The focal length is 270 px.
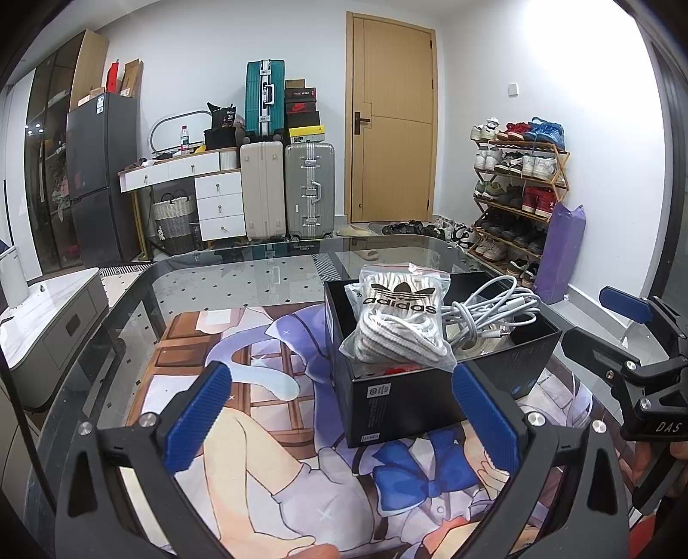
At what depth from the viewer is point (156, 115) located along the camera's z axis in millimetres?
1463

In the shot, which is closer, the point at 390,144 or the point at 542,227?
the point at 542,227

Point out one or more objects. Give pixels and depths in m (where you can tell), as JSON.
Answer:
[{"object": "anime-print mat", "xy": [258, 430], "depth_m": 0.169}, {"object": "coiled white cable", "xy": [486, 314]}, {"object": "black open box", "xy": [400, 404], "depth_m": 0.143}, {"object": "glass table", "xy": [258, 275]}]

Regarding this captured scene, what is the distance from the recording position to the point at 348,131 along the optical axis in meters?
2.058

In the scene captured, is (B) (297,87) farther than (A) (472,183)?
No

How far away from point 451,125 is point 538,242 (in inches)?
61.11

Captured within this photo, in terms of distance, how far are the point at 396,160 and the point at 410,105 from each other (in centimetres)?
59.1

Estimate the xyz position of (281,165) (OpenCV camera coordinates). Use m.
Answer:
(-0.419, -0.823, 1.644)

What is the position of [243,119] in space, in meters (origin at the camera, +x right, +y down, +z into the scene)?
(-0.729, -1.216, 1.557)

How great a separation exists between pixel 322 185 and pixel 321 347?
1.683 m

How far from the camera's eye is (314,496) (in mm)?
125

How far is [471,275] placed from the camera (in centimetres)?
25.1

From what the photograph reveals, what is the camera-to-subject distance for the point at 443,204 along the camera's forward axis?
246.5 centimetres

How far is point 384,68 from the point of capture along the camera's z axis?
1.810 meters

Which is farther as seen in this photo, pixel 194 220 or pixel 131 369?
pixel 194 220

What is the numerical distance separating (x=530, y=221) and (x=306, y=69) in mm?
2113

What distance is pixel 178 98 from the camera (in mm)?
1460

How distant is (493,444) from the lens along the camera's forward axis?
0.208 ft
